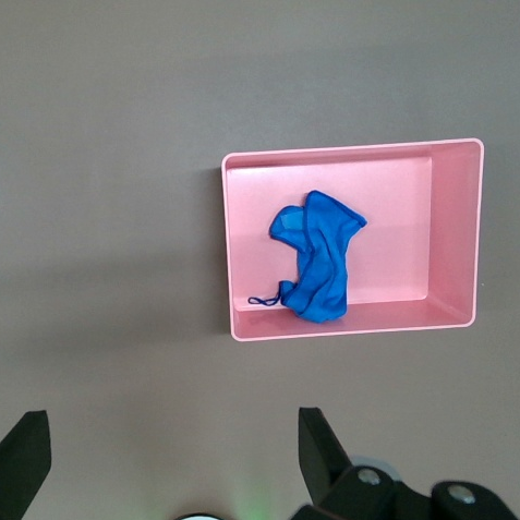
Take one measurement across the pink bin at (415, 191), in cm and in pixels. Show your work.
Real size: about 32.8 cm
Opposite edges: (227, 247), (477, 232)
Apparent size = sqrt((477 - 227)^2 + (247 - 232)^2) = 250 px
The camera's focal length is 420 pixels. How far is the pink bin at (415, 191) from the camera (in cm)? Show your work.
Depth = focal length * real size / apparent size = 420 * 32.8 / 250 = 55.1 cm
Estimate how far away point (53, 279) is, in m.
0.64
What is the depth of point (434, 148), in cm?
54.9
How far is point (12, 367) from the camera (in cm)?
67.0
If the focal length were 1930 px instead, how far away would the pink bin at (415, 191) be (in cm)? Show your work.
Depth = focal length * real size / apparent size = 1930 * 32.8 / 250 = 253.2 cm
